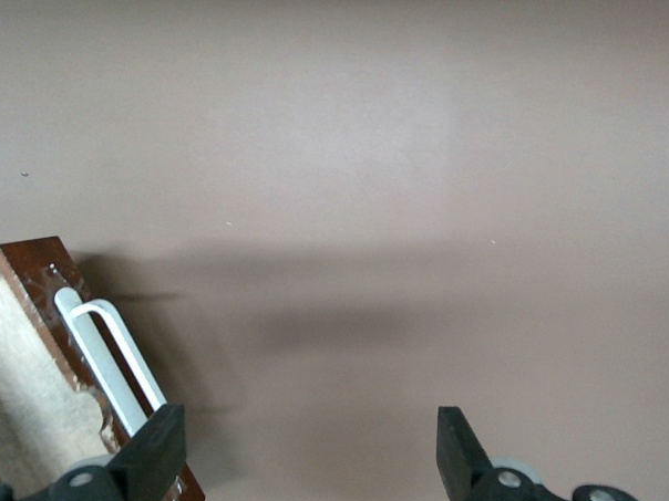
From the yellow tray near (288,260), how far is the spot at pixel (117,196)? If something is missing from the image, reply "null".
null
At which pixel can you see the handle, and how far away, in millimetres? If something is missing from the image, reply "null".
(111,359), 390 mm
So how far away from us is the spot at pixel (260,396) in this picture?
Around 590 mm.
